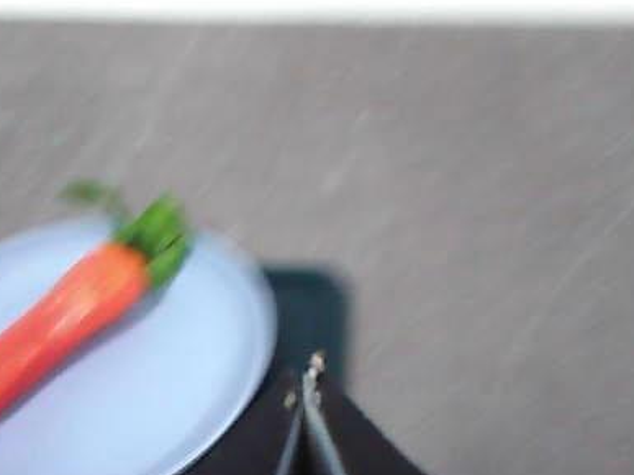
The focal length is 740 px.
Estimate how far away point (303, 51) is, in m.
0.683
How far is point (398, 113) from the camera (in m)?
0.592
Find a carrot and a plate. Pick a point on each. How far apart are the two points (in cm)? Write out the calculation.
Carrot: at (146, 251), depth: about 41.4 cm
Plate: at (153, 390), depth: about 37.0 cm
Offset in the image plane: about 7.1 cm
Depth offset = 41.4 - 37.0 = 4.4 cm
Straight-line distance = sqrt(offset in the image plane^2 + depth offset^2) = sqrt(7.1^2 + 4.4^2) = 8.4 cm
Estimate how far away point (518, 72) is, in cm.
63.6
